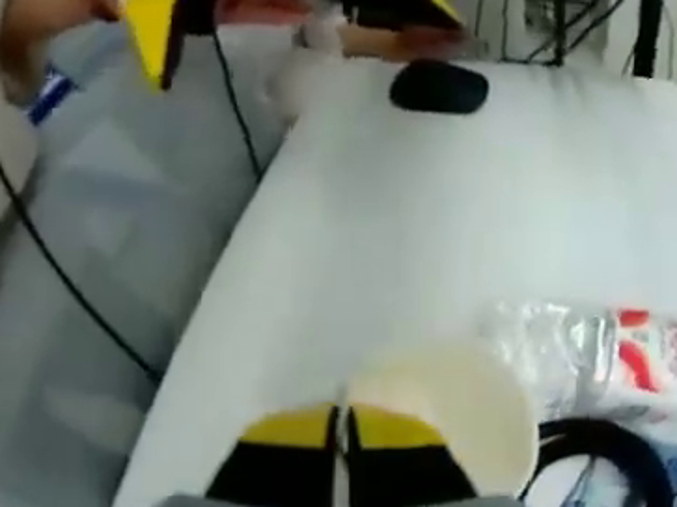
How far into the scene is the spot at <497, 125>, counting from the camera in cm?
Somewhere near 32.3 cm.
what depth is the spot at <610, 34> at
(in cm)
Maybe 123.5 cm.
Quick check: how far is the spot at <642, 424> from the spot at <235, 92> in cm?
The distance is about 43.2 cm.
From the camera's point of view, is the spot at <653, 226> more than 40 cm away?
no
